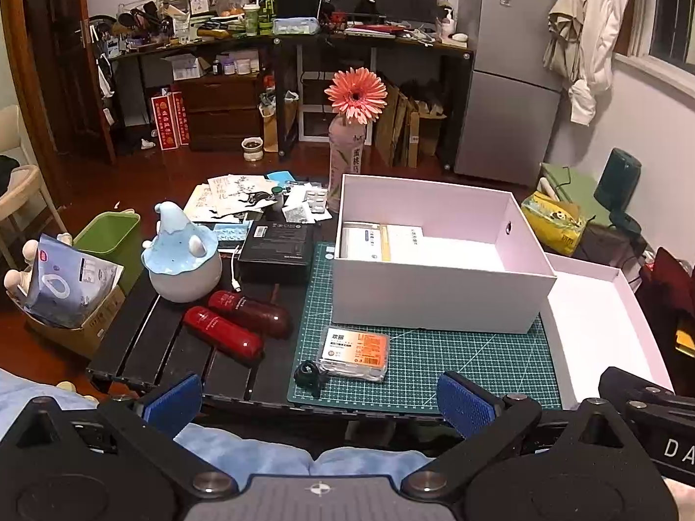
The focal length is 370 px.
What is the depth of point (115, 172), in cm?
195.8
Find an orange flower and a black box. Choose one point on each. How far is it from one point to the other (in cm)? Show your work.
Orange flower: pixel (358, 93), depth ≈ 52.3 cm
Black box: pixel (276, 253), depth ≈ 52.6 cm
Offset across the image ≈ 28.8 cm
Depth offset = 52.6 - 52.3 = 0.3 cm
Total distance = sqrt(offset across the image^2 + depth offset^2) = sqrt(28.8^2 + 0.3^2) = 28.8 cm
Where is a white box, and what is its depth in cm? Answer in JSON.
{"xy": [457, 297], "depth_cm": 43.0}
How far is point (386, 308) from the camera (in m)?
0.456
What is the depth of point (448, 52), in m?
1.416
